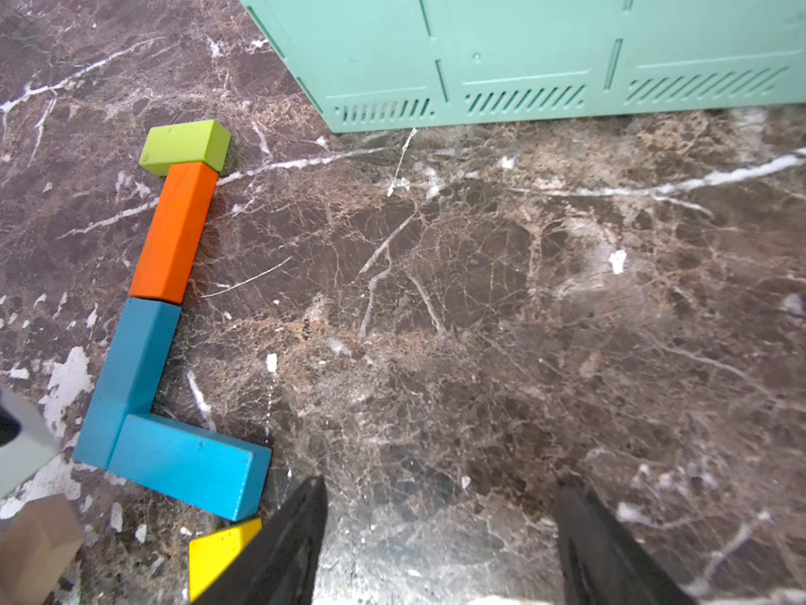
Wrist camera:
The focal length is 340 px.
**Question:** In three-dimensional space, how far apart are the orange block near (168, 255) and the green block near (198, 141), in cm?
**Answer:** 7.8 cm

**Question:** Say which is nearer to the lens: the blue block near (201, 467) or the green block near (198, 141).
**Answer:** the blue block

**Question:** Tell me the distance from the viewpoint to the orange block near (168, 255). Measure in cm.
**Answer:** 21.3 cm

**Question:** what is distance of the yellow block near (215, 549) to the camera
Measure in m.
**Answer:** 0.158 m

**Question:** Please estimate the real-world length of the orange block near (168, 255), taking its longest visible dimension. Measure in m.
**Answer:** 0.089 m

